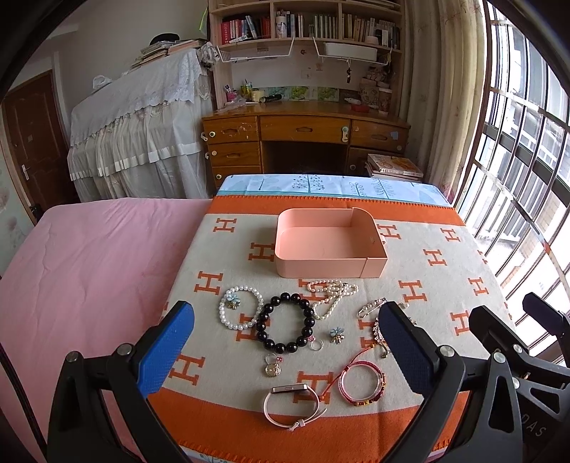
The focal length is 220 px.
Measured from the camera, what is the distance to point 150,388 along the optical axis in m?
0.059

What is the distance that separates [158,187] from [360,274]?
4.748 feet

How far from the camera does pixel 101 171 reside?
1.181m

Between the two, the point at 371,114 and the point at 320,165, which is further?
the point at 320,165

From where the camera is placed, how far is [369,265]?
325 millimetres

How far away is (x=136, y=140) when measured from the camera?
3.508 feet

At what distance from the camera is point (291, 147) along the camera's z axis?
4.830ft

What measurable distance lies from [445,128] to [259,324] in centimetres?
94.7

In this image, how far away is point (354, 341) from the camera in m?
0.271

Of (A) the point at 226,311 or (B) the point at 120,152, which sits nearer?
(A) the point at 226,311

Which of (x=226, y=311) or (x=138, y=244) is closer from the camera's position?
(x=226, y=311)

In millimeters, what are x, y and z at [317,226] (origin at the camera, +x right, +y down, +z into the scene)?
(67, -30, 437)

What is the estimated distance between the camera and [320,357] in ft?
0.852

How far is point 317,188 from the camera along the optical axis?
0.551 meters

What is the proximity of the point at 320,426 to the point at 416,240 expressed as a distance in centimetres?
38.9

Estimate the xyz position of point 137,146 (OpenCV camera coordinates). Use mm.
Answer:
(-953, -618, 1096)

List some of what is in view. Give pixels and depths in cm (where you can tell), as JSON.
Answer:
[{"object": "pink tray", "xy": [329, 245], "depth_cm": 40.1}, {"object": "red cord bangle", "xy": [361, 384]}, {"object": "pearl necklace", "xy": [331, 294]}, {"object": "black bead bracelet", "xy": [285, 322]}, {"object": "white pearl bracelet", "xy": [239, 309]}, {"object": "orange-and-cream blanket", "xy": [445, 285], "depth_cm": 31.9}]

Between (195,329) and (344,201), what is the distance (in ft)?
1.364
